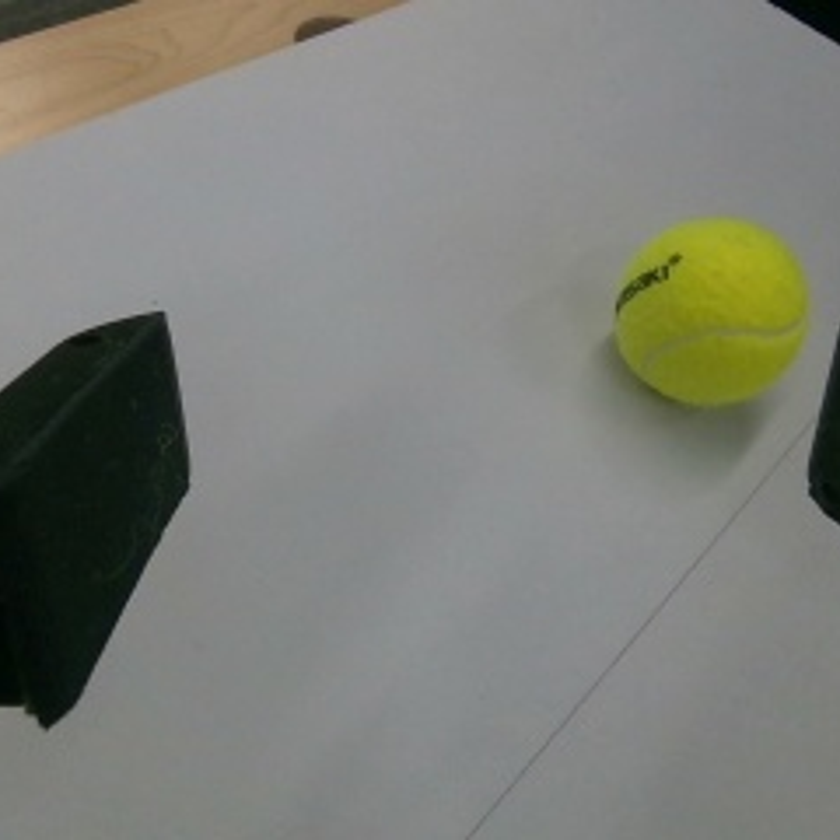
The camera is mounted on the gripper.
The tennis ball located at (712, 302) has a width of 6.1 cm.
